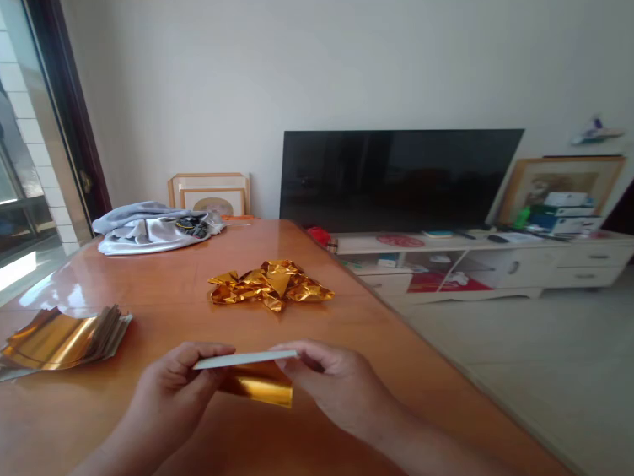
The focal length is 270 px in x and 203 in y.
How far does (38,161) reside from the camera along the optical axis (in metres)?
0.98

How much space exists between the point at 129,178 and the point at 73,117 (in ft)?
1.66

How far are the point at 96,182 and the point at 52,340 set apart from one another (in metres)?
1.22

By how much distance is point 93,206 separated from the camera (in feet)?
3.67

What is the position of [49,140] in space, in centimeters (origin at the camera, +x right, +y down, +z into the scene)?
(-118.7, -59.4, 91.9)

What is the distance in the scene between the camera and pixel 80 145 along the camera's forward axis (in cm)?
97.7

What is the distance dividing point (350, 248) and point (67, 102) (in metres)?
1.63

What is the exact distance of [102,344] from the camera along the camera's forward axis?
332mm

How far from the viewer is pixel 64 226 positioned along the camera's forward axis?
118.7cm

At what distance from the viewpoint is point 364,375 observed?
0.923ft

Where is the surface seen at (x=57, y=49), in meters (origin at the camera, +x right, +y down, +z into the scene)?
(-1.005, -1.005, 0.803)

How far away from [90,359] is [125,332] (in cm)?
8.9

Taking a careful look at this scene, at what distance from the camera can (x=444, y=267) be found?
7.347 feet

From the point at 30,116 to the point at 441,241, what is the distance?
2.27 meters

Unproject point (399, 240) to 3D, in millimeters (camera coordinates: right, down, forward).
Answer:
(448, 12, 1773)

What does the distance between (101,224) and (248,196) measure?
90.0 cm

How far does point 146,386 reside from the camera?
22.0cm

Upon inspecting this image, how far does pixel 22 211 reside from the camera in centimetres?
219.9
